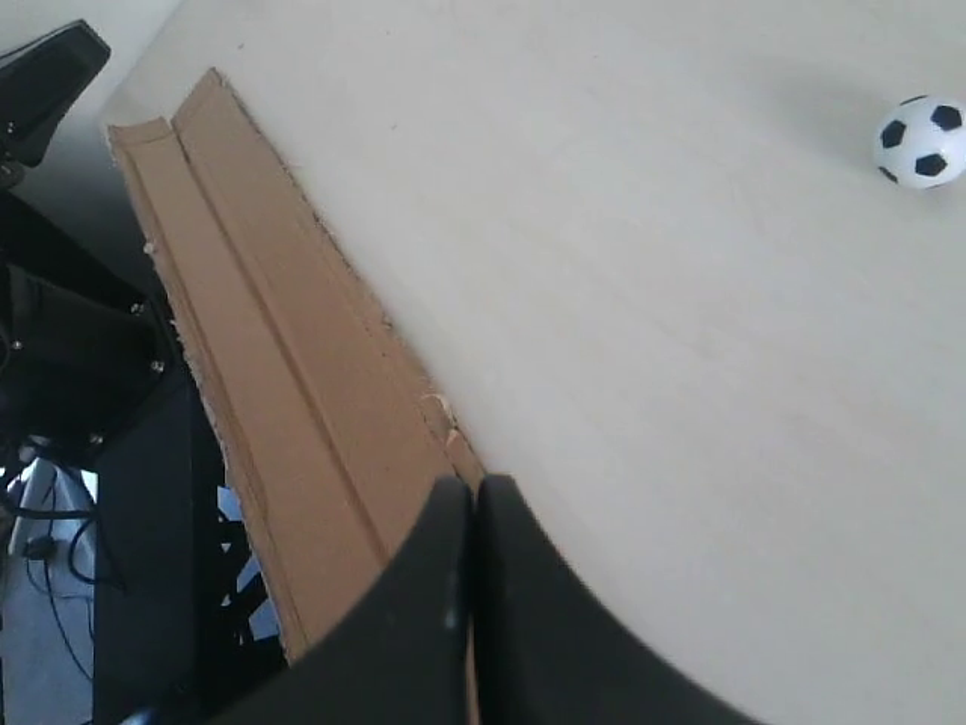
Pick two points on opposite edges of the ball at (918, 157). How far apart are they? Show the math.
Actual span: about 3.6 cm
Edge pixels: (918, 95), (918, 191)
Span in the image = 191 - 95 = 96 px
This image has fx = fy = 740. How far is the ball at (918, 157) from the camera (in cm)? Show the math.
Distance = focal length * actual span / span in the image = 740 * 3.6 / 96 = 27.8 cm
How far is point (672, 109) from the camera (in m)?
0.40
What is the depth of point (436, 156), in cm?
49.8
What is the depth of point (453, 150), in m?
0.49
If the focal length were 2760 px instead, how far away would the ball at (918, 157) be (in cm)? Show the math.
Distance = focal length * actual span / span in the image = 2760 * 3.6 / 96 = 103.5 cm
